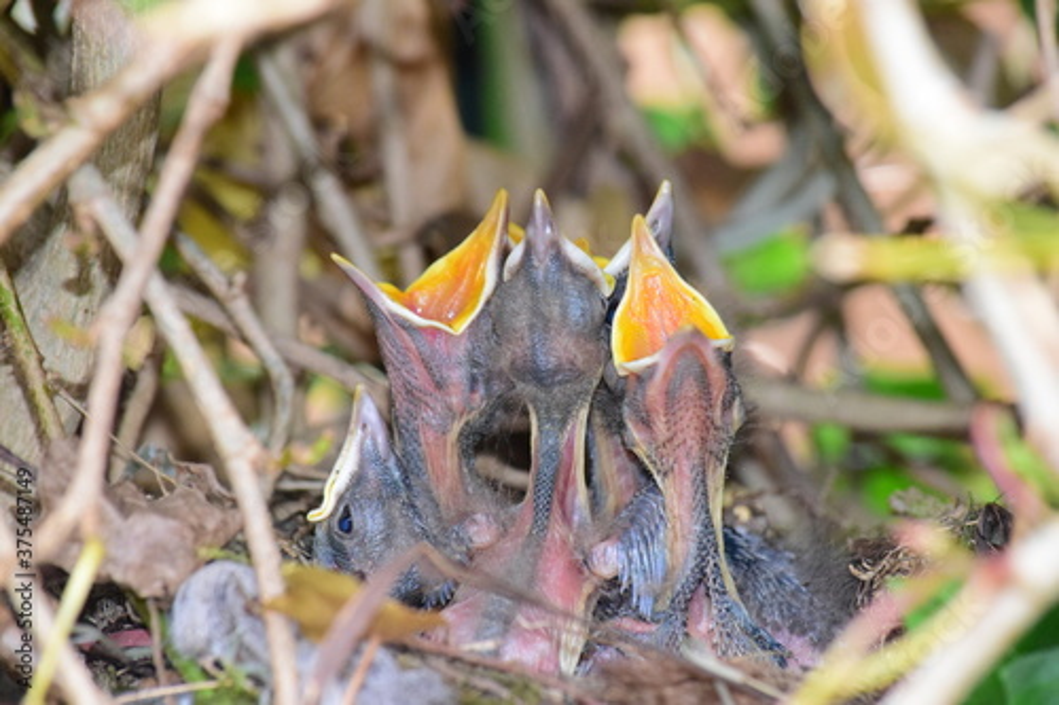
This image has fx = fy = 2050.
From the dry stick at (130, 303) to the surface at (1043, 382) it is 16.7 centimetres.
Of the dry stick at (130, 303) and the brown leaf at (149, 523), the more remote from the camera is the brown leaf.
Of the surface at (1043, 382) and the surface at (433, 305), the one sitting further away is the surface at (433, 305).
Measured from the camera, the closer of the surface at (522, 559) and the surface at (172, 32) is the surface at (172, 32).
